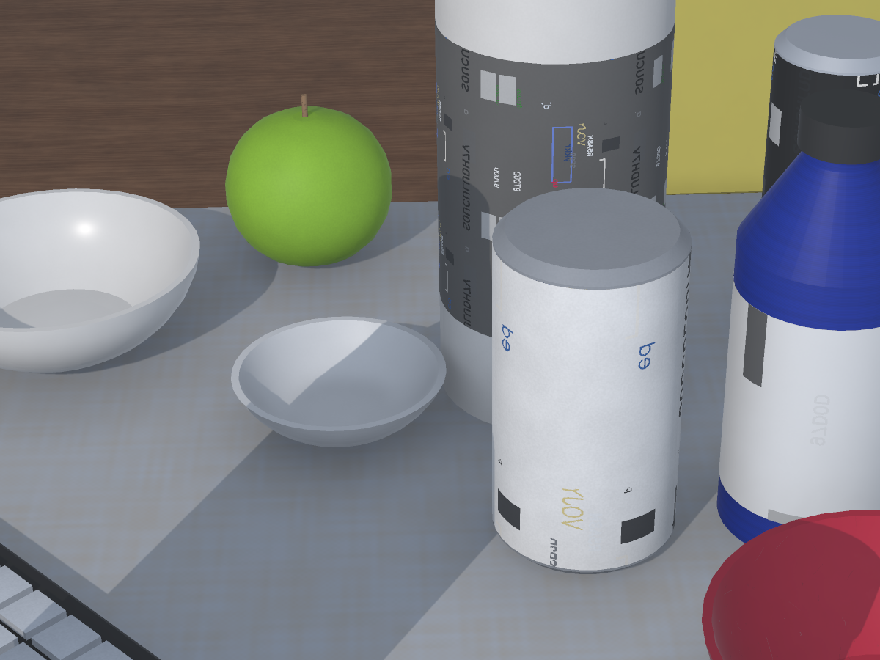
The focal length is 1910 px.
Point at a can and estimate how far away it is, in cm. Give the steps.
Position in the image: (587, 377)
Edge pixels: (592, 188), (592, 573)
Size in the image = 573 - 188 = 385 px
True size ~ 13.3 cm
Depth = focal length * true size / size in the image = 1910 * 13.3 / 385 = 66.0 cm
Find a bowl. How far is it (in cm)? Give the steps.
Position in the image: (339, 379)
Edge pixels: (233, 386), (444, 377)
Size in the image = sqrt((444 - 233)**2 + (386 - 377)**2) = 211 px
True size ~ 8.2 cm
Depth = focal length * true size / size in the image = 1910 * 8.2 / 211 = 74.2 cm
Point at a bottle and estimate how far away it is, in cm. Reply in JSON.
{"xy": [807, 330], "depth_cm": 62.4}
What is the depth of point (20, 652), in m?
0.61
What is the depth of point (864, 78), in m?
0.72
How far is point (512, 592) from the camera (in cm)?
65.9
